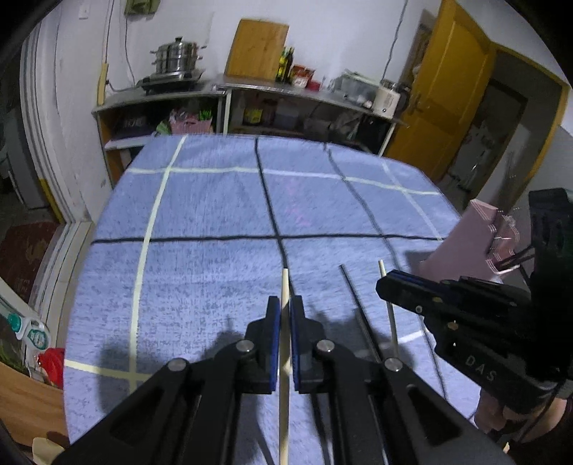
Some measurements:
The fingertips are 80 mm off the table.
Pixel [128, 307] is 0 mm above the table.
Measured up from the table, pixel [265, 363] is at 117 mm.
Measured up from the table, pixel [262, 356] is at 116 mm.
